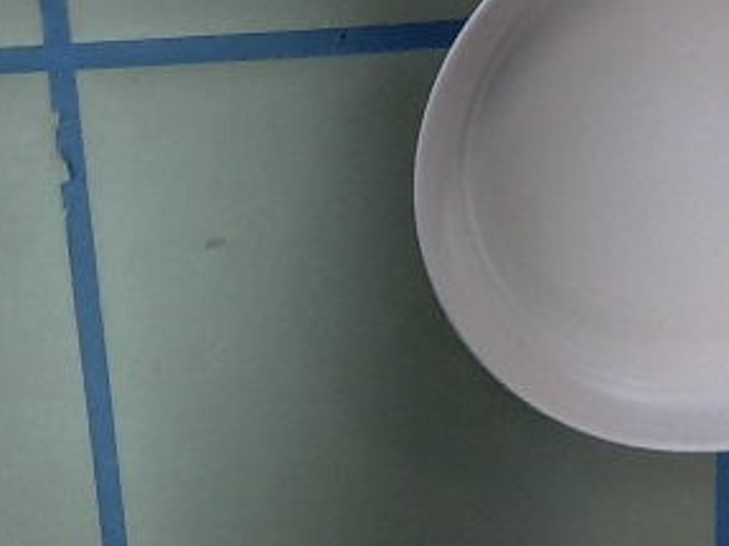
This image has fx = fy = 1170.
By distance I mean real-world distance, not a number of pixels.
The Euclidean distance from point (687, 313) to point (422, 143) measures 13 cm.
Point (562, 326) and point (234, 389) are 13 cm apart.
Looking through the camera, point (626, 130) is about 44 cm away.
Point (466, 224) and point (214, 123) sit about 10 cm from each other.
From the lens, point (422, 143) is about 42 cm away.
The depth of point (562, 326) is 46 cm.
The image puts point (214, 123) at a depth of 45 cm.
